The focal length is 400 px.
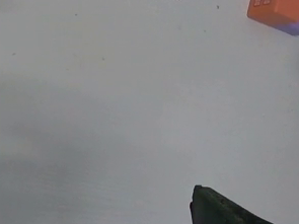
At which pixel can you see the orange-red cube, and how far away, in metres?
(276, 1), 0.332 metres

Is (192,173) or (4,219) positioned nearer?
(4,219)

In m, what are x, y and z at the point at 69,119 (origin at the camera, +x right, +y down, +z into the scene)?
(-0.057, 0.005, 0.277)

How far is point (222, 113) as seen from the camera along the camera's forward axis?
351mm

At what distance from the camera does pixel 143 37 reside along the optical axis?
0.30m

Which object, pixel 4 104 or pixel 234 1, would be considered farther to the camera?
pixel 234 1

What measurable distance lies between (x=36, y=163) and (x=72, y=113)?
43 millimetres

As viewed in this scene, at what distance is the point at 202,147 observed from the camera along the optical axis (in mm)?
342

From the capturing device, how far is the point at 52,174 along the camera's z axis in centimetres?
27.3

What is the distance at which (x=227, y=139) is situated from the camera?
35.6 centimetres

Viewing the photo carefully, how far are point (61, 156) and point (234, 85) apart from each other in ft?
0.54

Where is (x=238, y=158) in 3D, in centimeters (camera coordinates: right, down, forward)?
(7.8, 4.2, 36.5)

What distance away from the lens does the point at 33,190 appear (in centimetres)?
26.7

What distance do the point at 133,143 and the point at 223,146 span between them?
9.0cm

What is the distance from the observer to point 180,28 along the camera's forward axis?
321 mm

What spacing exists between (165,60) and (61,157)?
110 millimetres

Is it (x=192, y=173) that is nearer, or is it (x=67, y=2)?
(x=67, y=2)

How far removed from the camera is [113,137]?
29.7 centimetres
